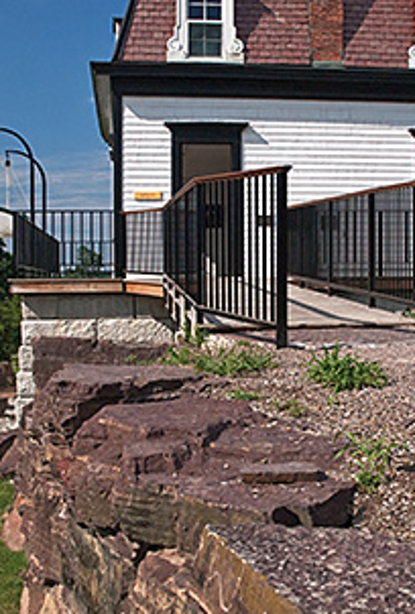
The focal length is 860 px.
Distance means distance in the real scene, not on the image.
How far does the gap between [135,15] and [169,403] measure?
1310 centimetres

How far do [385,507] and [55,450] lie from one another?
278 cm

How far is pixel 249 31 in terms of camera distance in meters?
16.9

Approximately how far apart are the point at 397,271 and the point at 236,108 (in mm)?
5392

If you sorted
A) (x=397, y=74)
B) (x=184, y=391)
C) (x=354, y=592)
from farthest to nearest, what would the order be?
1. (x=397, y=74)
2. (x=184, y=391)
3. (x=354, y=592)

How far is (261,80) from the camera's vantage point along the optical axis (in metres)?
16.4

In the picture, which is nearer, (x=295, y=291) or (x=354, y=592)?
(x=354, y=592)

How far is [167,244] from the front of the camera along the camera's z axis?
36.3ft

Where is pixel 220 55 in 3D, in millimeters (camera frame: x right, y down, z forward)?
(262, -4851, 16628)

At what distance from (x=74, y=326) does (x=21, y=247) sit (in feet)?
8.06

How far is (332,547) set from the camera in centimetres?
290

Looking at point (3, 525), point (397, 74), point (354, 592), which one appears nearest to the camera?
point (354, 592)

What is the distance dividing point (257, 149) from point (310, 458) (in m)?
12.9

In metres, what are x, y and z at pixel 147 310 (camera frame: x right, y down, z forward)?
(-0.89, 0.04, 12.93)

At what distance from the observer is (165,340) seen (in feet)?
41.4

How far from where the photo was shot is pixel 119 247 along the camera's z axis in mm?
15893

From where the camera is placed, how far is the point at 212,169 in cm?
2246

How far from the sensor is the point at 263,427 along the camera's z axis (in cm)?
466

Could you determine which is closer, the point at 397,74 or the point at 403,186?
the point at 403,186

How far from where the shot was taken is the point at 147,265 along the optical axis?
15783 mm

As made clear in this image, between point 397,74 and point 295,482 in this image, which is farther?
point 397,74

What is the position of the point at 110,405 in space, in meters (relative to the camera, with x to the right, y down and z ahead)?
(-0.58, 0.59, 5.24)

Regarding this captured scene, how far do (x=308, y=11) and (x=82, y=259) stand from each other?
22.2 ft
